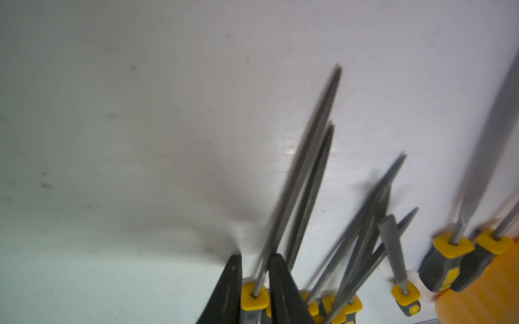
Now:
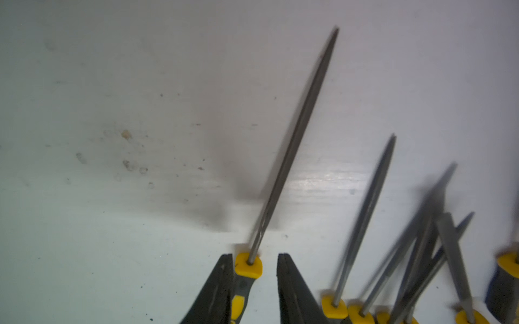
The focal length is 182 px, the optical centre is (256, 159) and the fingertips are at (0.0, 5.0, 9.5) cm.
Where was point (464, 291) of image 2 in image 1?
[401, 276]
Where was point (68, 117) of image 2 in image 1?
out of view
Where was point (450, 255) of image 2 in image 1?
[390, 252]
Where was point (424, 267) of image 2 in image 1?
[365, 261]
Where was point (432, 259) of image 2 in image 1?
[373, 255]
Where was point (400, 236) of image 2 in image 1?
[343, 232]
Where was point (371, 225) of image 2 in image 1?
[309, 228]
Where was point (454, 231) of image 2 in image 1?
[396, 229]
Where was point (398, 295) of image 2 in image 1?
[342, 282]
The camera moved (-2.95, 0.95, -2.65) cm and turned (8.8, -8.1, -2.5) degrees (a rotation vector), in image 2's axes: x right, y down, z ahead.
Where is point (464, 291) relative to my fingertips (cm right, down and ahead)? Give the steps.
In image 1: (401, 276)
Lens distortion: small
Without the rotation = (401, 276) rotated by (-8.8, 8.1, 2.5) degrees = (467, 352)
Parallax in y = 352 − 291 = 61 px
Pixels from centre = 352 − 159 = 193 px
Depth = (focal length × move down − pixels from centre × move ahead) / parallax = (182 × 0.95 − 193 × (-2.65)) / 61 = (172.9 − (-511.45)) / 61 = 684.35 / 61 = 11.2 cm
Right of the camera ≈ 12.8 cm
Down from the camera ≈ 7.7 cm
Offset = (right, down, depth) − fingertips = (12.8, 7.7, 11.2) − (0.0, 5.0, 9.5) = (12.8, 2.7, 1.7) cm
Would the fingertips close on that exact spot? no
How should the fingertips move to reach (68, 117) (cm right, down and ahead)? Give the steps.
In image 1: out of view, so can't triangulate
Depth by eye ≈ 7.8 cm
Right of the camera = (x − centre x) × depth / focal length = (68 − 256) × 7.8 / 182 = -8.1 cm
Down from the camera = (y − centre y) × depth / focal length = (117 − 159) × 7.8 / 182 = -1.8 cm
Offset = (right, down, depth) − fingertips = (-8.1, -1.8, 7.8) − (0.0, 5.0, 9.5) = (-8.1, -6.8, -1.7) cm
Would the fingertips close on that exact spot? no
